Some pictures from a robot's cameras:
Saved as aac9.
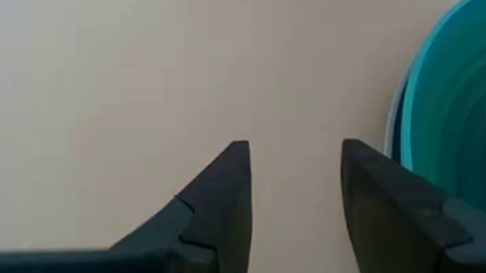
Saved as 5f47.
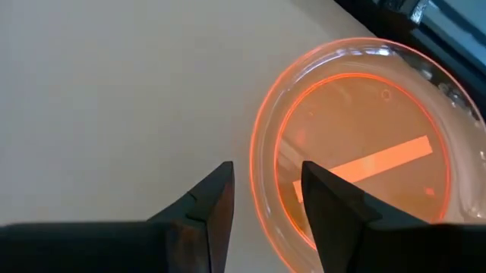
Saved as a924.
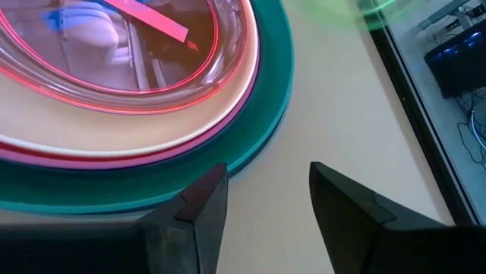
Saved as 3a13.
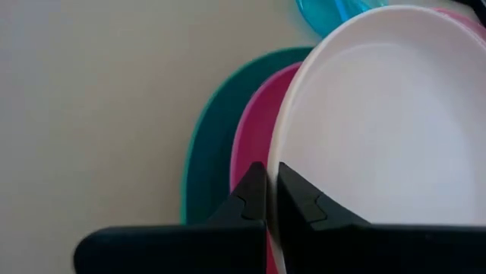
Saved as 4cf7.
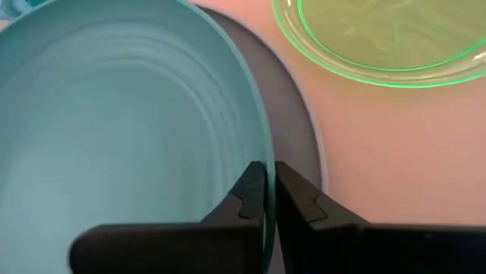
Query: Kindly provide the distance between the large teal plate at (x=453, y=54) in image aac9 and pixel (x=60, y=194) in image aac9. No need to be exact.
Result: 173 mm
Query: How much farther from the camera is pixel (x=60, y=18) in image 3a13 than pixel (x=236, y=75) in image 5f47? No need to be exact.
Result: 52 mm
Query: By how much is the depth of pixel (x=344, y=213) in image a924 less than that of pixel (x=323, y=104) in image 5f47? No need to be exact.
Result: 81 mm
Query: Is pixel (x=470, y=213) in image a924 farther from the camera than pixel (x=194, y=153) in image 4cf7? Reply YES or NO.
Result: YES
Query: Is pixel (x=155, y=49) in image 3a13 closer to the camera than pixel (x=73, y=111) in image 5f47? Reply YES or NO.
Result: NO
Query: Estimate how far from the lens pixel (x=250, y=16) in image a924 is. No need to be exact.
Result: 179 mm
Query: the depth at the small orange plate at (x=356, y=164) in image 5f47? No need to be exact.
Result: 152 mm
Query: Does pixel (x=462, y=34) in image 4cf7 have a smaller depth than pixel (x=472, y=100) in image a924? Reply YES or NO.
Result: YES
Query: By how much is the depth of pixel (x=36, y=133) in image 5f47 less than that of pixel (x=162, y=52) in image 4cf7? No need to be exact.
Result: 28 mm
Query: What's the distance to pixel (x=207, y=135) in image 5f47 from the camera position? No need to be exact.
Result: 141 mm
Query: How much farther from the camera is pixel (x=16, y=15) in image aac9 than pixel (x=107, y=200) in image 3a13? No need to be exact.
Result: 79 mm
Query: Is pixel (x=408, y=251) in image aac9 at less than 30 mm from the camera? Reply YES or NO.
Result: NO
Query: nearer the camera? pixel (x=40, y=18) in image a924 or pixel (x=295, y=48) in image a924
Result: pixel (x=40, y=18) in image a924
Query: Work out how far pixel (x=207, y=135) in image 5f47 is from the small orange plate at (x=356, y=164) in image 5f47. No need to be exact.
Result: 93 mm
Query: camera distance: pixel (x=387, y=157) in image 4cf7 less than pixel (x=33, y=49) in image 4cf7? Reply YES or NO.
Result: YES
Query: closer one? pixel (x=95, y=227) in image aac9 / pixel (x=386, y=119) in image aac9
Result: pixel (x=95, y=227) in image aac9
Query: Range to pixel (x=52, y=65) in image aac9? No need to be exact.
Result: 209 mm
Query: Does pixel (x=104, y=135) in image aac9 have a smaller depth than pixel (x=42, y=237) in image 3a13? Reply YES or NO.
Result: NO
